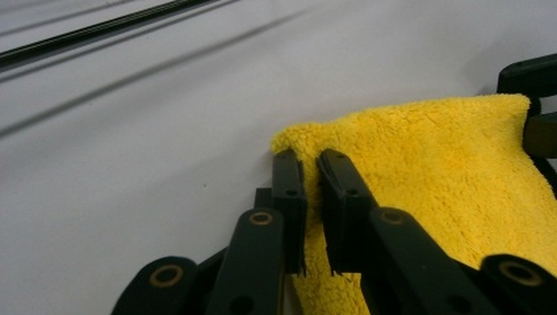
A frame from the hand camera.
Give me the depth of pixel [143, 226].
A. 9.9 cm
B. 4.7 cm
Answer: A
So how far is pixel [159, 118] from the cloth at pixel [427, 164]?
A. 2.8 cm
B. 11.0 cm
C. 21.7 cm
D. 5.6 cm
Answer: B
How far into the scene is the cloth at pixel [427, 164], counting from the camera?
A. 11.6 cm
B. 16.6 cm
C. 8.0 cm
D. 5.6 cm
Answer: A
Tell which is farther away: pixel [159, 118] or pixel [80, 276].
A. pixel [159, 118]
B. pixel [80, 276]
Answer: A
is pixel [523, 250] further away than 30 cm from cam
A. No
B. Yes
Answer: A
